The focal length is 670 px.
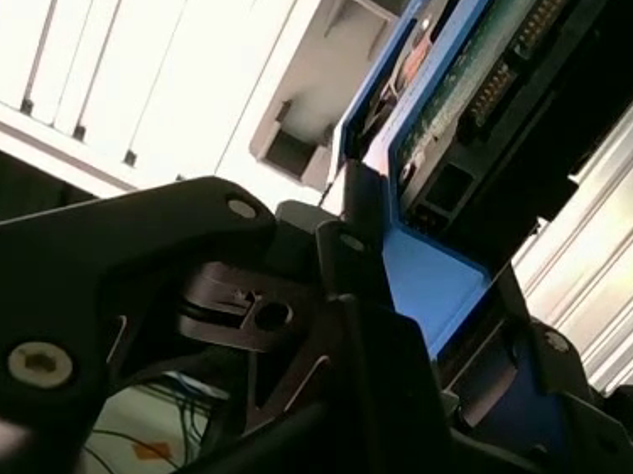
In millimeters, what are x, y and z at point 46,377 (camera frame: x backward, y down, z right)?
(-69, 14, -28)

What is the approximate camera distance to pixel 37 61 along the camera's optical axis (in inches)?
19.11

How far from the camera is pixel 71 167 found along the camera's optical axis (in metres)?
0.518

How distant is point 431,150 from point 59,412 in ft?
0.302

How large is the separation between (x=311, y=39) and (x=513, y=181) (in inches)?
13.70

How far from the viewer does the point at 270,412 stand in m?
0.104

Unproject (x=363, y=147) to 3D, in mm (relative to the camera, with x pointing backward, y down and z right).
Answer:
(-217, -29, 16)

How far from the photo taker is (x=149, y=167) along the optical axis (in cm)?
51.2

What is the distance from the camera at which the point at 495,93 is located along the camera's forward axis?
12.1 centimetres

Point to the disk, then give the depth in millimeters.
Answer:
(500, 36), 126 millimeters

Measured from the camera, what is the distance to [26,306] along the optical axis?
7.6 centimetres

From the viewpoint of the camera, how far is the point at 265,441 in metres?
0.077

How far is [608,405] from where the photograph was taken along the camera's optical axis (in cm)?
11.7

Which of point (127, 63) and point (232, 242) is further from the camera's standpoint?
point (127, 63)

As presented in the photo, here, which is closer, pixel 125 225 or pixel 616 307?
pixel 125 225

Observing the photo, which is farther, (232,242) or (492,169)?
(492,169)

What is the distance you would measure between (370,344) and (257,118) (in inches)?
16.18

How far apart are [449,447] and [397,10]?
1.221 feet
